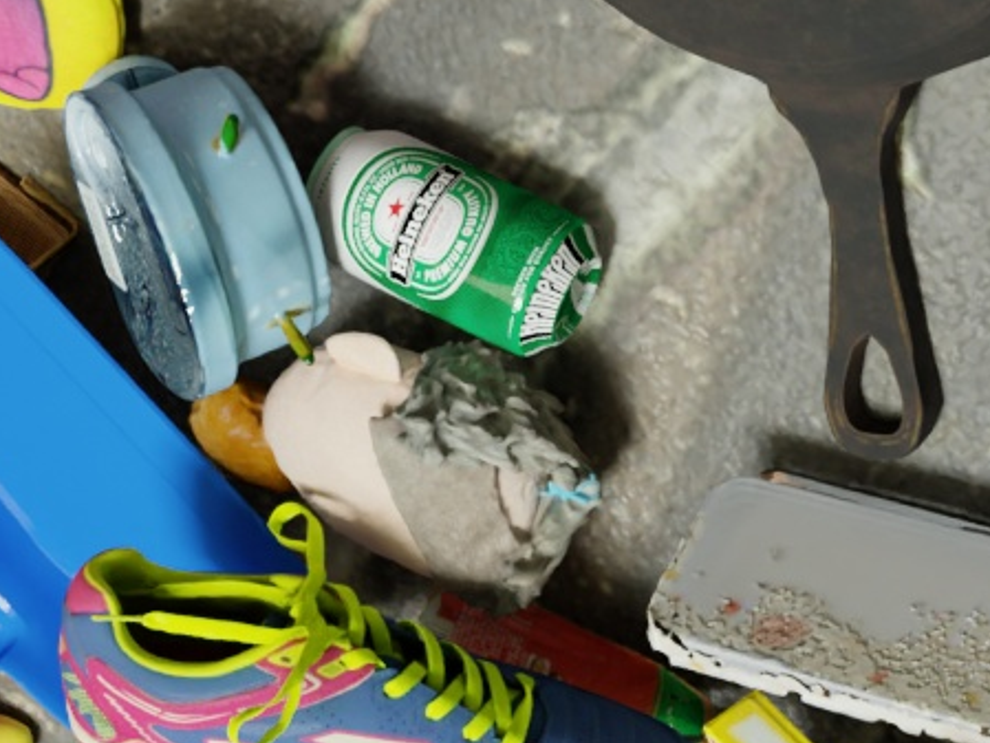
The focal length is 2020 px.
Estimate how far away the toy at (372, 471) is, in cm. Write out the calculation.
Edges: (197, 400), (536, 599)
True size ≈ 14.8 cm
Size in the image = √((536 − 197)² + (599 − 400)²) = 393 px
Distance = focal length × true size ÷ size in the image = 2020 × 14.8 ÷ 393 = 76.1 cm
